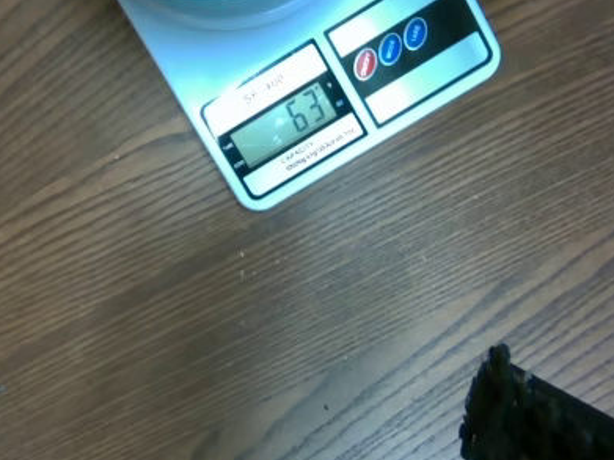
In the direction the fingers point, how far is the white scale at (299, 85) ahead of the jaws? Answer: Roughly 18.6 cm
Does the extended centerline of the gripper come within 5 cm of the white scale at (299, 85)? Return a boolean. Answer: True
